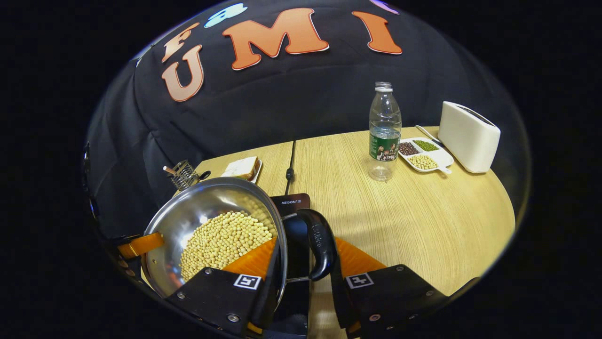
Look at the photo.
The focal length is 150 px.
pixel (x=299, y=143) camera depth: 0.537 m
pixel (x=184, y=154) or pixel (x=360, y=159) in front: pixel (x=360, y=159)
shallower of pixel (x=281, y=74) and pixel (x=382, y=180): pixel (x=382, y=180)
